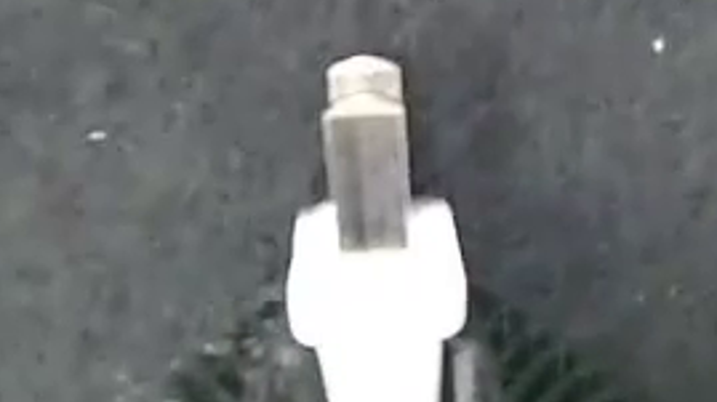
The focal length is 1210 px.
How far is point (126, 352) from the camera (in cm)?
11.8
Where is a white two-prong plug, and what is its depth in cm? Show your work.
Position in the image: (369, 307)
Endpoints: (294, 336), (454, 336)
Size in the image = 454 - 294 = 160 px
Real size ≈ 1.5 cm
Depth = focal length * real size / size in the image = 1210 * 1.5 / 160 = 11.3 cm
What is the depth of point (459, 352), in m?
0.12
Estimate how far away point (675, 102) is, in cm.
11.5
